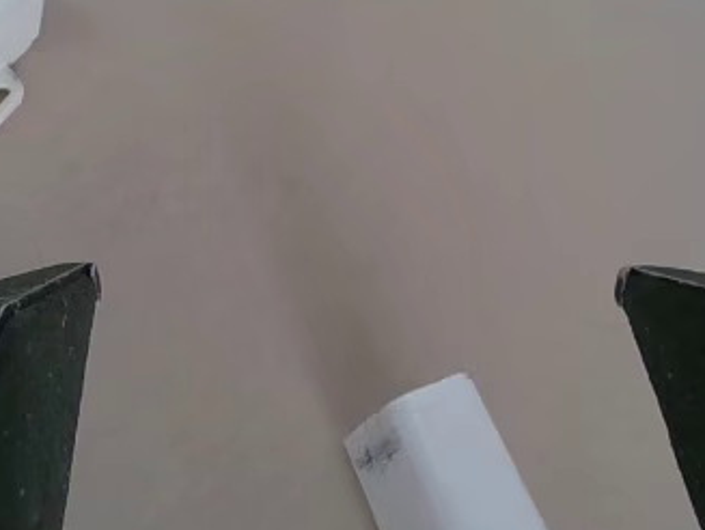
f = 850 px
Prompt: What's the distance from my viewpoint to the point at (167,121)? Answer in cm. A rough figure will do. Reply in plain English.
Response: From the viewpoint of this photo, the point at (167,121) is 22 centimetres away.

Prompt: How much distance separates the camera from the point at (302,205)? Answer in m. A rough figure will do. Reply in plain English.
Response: The distance from the camera to the point at (302,205) is 0.23 metres.

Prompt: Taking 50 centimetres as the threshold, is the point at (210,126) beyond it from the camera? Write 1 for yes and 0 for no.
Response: 0

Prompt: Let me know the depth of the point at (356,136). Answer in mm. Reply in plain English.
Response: The point at (356,136) lies at roughly 241 millimetres from the camera.

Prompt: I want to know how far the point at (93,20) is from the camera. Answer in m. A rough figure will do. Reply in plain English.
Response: From the lens, the point at (93,20) is about 0.22 metres away.

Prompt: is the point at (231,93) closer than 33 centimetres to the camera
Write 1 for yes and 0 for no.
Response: 1

